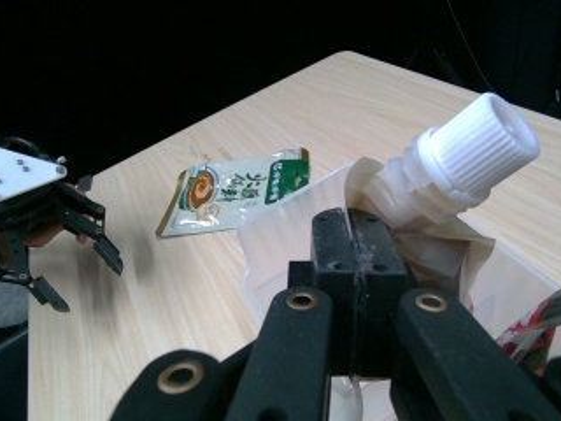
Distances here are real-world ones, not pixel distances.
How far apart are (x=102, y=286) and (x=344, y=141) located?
1.102ft

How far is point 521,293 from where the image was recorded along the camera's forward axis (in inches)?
8.20

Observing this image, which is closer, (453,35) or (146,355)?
(146,355)

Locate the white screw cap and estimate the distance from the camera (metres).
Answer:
(477, 146), 0.080 metres

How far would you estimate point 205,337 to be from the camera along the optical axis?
34.1cm

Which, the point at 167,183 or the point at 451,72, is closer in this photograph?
the point at 167,183

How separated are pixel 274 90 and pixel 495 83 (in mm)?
1078

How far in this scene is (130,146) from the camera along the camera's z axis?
1.20m

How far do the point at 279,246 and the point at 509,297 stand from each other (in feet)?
0.56

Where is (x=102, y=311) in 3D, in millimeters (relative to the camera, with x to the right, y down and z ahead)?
(-182, 103, 403)

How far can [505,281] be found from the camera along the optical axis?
218 mm

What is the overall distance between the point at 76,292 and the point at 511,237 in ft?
1.47

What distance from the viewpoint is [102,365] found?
35.2cm

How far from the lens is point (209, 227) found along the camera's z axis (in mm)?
447

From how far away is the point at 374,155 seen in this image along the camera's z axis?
0.46 m

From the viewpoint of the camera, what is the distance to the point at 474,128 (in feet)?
0.26

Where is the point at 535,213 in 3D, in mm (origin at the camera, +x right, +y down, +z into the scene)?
(235, 2, 334)
